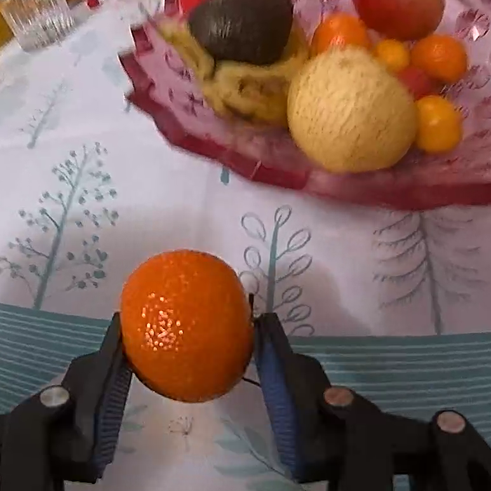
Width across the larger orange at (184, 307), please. I'd say 35 mm.
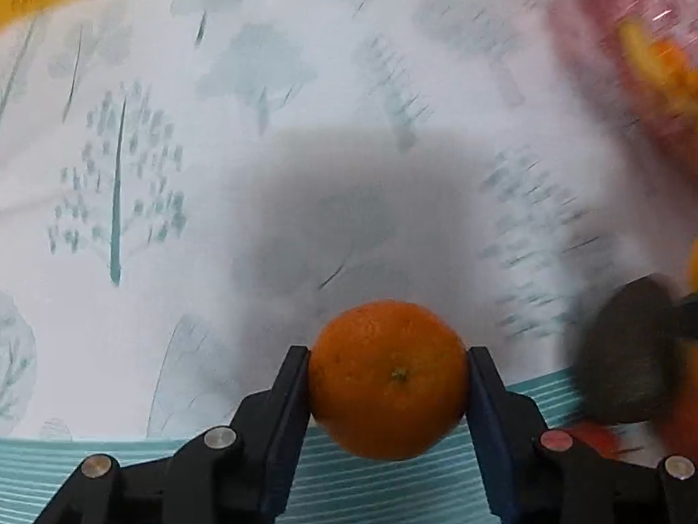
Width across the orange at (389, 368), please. I'd say 40 mm.
